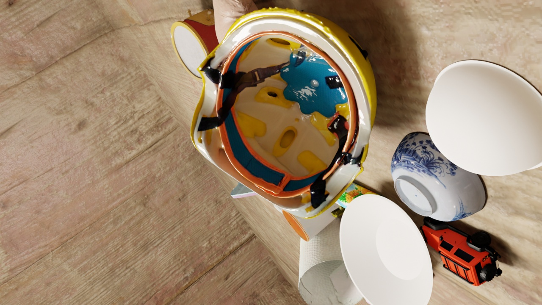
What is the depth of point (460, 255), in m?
0.44
